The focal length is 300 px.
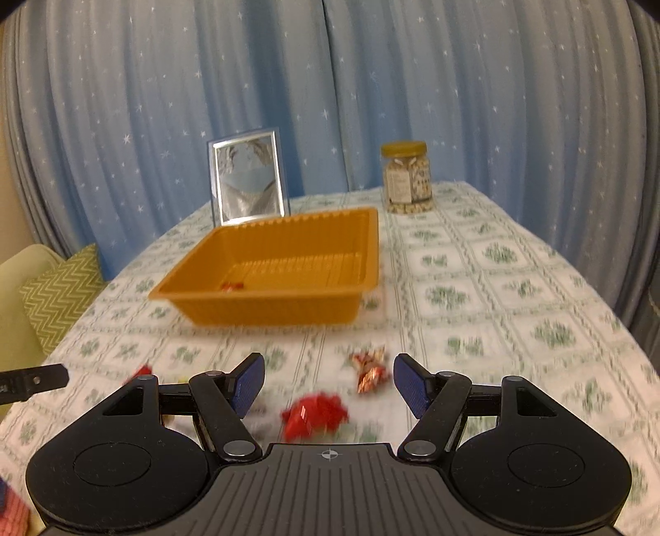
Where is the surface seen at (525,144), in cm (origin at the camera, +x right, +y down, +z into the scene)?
(61.5, -44.0, 74.8)

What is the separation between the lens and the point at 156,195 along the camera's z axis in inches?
36.76

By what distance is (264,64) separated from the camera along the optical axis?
0.719 metres

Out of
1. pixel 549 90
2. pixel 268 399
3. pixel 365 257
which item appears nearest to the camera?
pixel 268 399

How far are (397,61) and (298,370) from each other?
0.831 metres

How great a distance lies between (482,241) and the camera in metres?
0.435

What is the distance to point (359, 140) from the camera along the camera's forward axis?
2.571 ft

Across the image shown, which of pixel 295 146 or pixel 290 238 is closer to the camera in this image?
pixel 290 238

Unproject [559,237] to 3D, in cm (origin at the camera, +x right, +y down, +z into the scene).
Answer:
(76.4, -16.0, 80.9)

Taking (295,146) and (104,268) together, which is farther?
(104,268)

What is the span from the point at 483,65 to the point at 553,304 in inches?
31.02

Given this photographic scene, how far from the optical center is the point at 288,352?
1.028ft

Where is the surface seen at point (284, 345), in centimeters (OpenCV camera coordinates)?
(-4.7, 6.4, 32.3)

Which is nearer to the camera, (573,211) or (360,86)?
(360,86)

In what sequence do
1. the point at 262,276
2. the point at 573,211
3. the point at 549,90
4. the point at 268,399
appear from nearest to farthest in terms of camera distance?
1. the point at 268,399
2. the point at 262,276
3. the point at 549,90
4. the point at 573,211

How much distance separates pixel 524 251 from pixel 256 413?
422 millimetres

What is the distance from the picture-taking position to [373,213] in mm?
429

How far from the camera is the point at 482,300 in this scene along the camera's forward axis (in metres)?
0.329

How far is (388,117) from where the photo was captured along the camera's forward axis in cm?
78.6

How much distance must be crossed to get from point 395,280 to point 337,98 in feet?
1.956

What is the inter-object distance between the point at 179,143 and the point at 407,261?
0.823 m

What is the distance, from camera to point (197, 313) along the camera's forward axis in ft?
1.154

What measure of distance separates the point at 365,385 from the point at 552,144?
89.6cm
